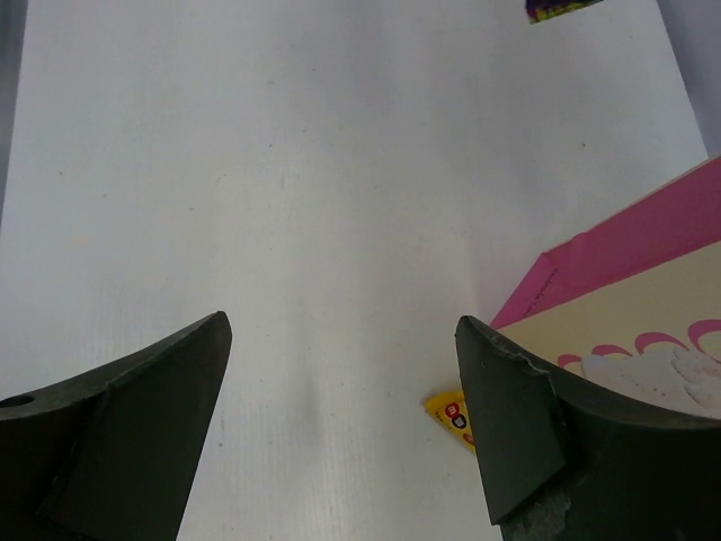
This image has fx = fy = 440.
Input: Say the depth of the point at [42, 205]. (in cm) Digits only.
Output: 33
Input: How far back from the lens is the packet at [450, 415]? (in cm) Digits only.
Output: 34
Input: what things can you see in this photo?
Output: there's a pale surface with a box on the right, a small packet-like thing partly hidden near it, a bit of another item at the top edge, and two dark gripper fingers.
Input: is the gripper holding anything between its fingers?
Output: no, nothing between them
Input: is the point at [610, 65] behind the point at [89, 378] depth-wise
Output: Yep
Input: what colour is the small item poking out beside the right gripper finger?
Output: it's mostly yellow with some red on it.
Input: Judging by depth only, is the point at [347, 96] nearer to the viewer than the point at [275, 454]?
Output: Nope
